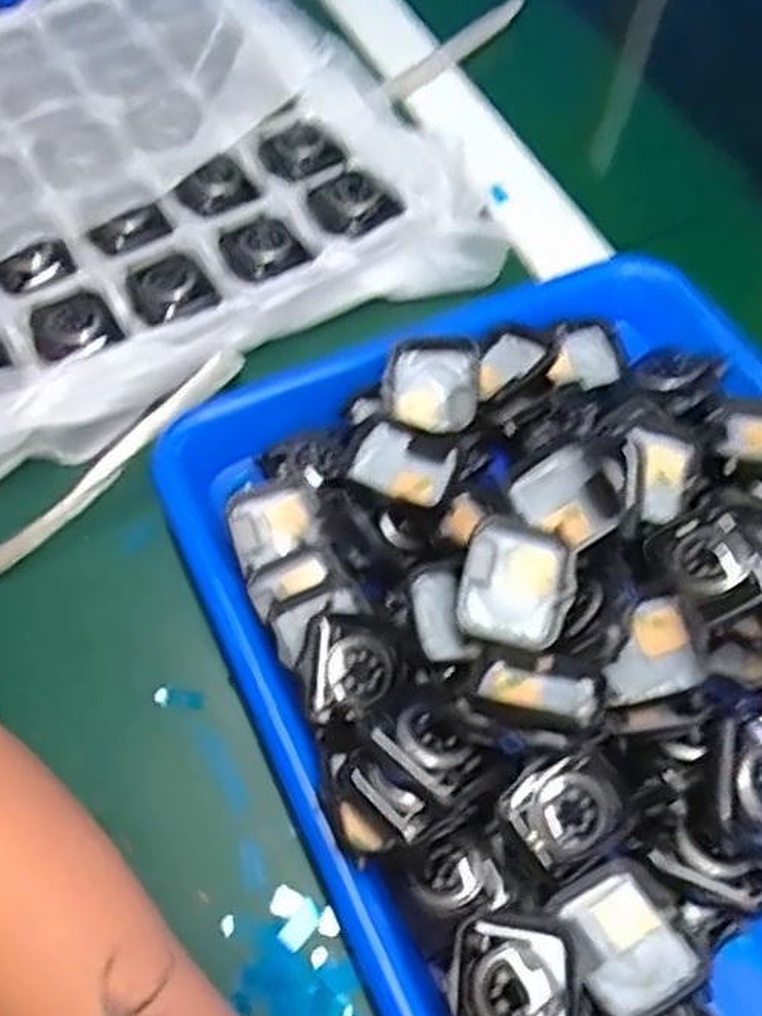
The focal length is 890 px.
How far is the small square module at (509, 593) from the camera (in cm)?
31.2
